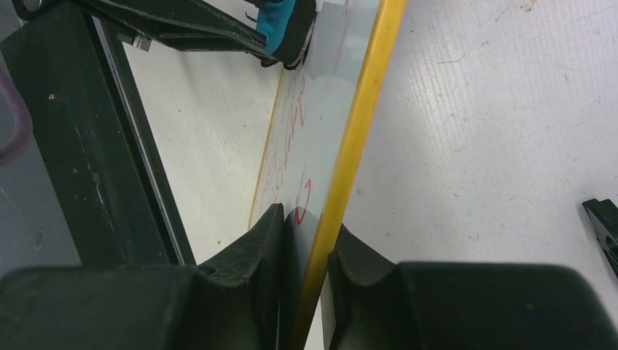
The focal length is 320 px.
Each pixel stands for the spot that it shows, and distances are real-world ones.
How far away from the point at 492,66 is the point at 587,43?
0.189ft

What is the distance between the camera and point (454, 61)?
23.7 cm

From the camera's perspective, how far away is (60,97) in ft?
1.178

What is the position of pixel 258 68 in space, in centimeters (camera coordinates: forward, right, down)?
(28.4, -4.3, -9.5)

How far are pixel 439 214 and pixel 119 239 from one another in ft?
1.144

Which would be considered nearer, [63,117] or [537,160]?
[537,160]

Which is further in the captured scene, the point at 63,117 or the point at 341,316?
the point at 63,117

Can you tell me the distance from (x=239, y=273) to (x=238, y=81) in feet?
0.820

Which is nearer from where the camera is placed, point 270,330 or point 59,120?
point 270,330

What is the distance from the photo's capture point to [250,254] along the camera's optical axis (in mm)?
88

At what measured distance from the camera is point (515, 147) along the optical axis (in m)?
0.234

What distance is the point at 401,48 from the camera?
24.6cm

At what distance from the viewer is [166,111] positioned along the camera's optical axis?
0.322m

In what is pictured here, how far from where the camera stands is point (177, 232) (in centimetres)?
34.6

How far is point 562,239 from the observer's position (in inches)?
9.21

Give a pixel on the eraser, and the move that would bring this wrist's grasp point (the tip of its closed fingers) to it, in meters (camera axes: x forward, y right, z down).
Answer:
[280, 22], offset (0.014, -0.010, -0.097)

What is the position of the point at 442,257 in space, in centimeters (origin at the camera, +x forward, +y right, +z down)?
(26.3, 11.3, 6.9)

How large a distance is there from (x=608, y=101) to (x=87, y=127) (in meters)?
0.475
